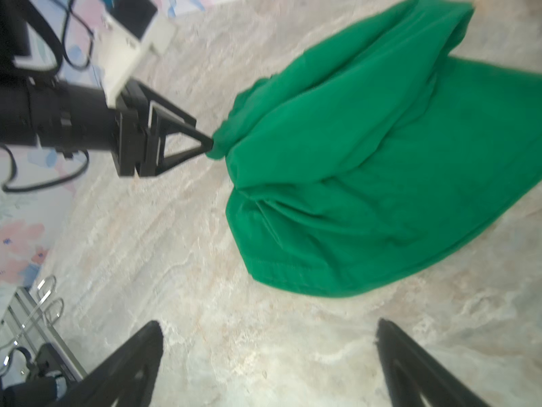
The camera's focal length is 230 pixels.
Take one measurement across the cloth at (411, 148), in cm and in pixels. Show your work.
Physical size: about 23.7 cm
Edges: (340, 32), (468, 241)
Size in the image = sqrt((468 - 340)^2 + (241 - 32)^2) = 245 px
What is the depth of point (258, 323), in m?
0.276
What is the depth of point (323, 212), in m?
0.267
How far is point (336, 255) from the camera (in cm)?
25.4
